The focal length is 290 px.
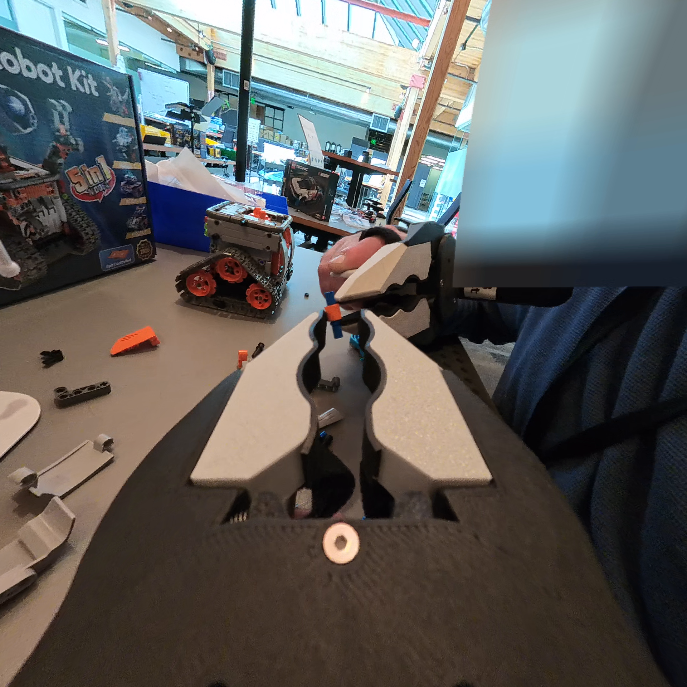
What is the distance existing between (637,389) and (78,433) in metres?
0.366

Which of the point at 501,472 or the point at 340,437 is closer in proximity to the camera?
the point at 501,472

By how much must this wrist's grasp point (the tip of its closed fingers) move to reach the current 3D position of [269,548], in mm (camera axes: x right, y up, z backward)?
(-13, -50, 103)

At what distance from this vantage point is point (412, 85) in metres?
4.864

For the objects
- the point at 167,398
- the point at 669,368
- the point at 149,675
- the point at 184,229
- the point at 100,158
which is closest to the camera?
the point at 149,675

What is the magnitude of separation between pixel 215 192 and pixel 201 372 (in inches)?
14.48

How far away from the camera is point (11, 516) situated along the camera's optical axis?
154mm

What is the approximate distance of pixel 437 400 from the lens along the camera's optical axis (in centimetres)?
8.3

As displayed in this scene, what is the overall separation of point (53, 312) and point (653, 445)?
51.1 centimetres

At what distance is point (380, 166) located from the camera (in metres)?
2.493

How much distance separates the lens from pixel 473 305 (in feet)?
1.306

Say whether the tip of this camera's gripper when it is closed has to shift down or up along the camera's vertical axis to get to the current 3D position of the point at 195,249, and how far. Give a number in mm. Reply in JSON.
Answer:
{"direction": "up", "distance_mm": 160}

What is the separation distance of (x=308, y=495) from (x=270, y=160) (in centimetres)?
589.2

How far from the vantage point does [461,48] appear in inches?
181.57

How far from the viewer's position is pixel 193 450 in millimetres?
69

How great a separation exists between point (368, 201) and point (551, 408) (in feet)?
10.006

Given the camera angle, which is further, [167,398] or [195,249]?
[195,249]

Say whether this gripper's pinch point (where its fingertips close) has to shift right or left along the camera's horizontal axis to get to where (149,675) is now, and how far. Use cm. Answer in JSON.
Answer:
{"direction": "left", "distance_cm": 2.5}

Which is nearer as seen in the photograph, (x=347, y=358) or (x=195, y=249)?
(x=347, y=358)

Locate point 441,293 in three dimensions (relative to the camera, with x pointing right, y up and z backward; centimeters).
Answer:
(7.7, 3.9, -22.6)

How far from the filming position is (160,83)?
174.43 inches

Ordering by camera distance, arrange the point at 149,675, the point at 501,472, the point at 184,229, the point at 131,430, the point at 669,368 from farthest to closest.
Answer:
the point at 184,229 > the point at 131,430 > the point at 669,368 > the point at 501,472 > the point at 149,675

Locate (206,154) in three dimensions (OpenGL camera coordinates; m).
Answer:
(-1.381, 1.917, -2.916)

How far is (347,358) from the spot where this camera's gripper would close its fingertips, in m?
0.212

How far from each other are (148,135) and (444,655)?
9.917 feet

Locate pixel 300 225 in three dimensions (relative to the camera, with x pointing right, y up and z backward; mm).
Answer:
(-267, 728, -1786)

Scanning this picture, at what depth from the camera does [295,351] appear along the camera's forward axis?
103mm
